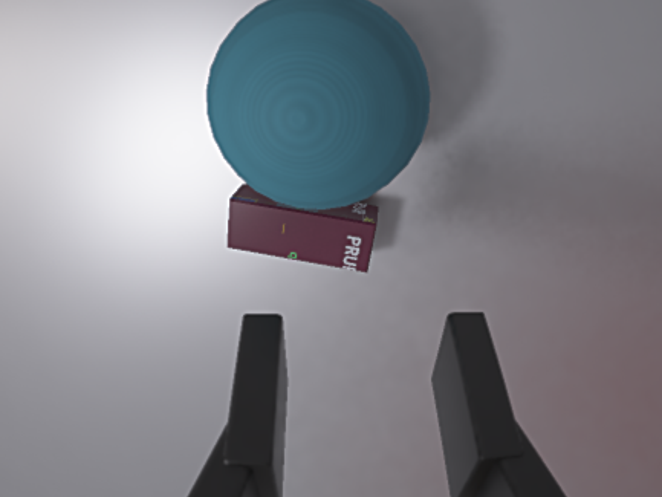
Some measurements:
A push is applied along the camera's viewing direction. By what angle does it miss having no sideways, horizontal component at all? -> ~26°
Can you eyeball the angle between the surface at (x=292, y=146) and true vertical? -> ~80°
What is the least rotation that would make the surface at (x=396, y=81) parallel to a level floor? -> ~49°
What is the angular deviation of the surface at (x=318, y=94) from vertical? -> ~79°
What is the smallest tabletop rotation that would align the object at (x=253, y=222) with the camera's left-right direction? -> ~8°
